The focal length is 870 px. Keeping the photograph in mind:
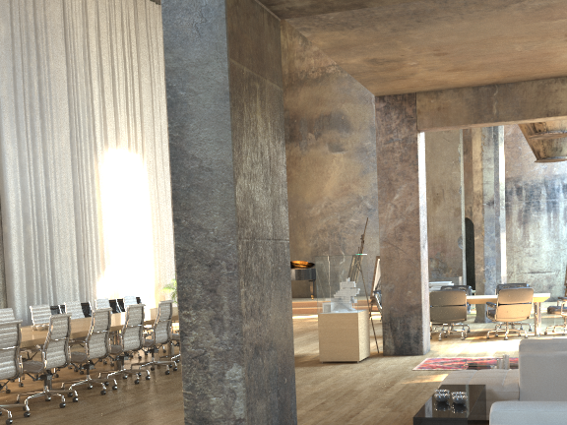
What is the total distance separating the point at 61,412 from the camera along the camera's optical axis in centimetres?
891

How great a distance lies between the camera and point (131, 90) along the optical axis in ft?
74.9

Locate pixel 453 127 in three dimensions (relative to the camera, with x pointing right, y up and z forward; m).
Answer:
(2.46, 1.21, 12.90)

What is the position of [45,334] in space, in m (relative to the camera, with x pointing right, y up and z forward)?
(-2.76, -1.41, 9.93)

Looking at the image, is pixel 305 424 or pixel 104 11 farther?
pixel 104 11

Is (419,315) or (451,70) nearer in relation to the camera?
(451,70)

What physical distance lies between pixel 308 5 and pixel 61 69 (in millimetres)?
14377

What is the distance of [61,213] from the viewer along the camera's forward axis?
19.2m

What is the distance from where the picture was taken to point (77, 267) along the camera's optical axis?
1969 cm

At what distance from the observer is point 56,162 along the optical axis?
19162 millimetres

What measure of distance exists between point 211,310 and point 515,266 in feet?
69.4

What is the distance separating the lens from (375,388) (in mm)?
9695

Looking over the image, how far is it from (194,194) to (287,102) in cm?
2282

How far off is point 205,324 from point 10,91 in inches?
533

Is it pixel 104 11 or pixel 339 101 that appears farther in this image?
pixel 339 101

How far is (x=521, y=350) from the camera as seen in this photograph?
24.1 feet

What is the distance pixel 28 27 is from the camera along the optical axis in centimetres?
1863

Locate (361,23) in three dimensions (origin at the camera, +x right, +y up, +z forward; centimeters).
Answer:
(79, 189, 917)

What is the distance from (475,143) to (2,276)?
400 inches

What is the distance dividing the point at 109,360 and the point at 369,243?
14.9 metres

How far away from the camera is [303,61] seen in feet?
91.1

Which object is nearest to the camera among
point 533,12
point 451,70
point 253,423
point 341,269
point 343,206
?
point 253,423

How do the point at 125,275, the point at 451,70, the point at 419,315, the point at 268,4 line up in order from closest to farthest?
1. the point at 268,4
2. the point at 451,70
3. the point at 419,315
4. the point at 125,275
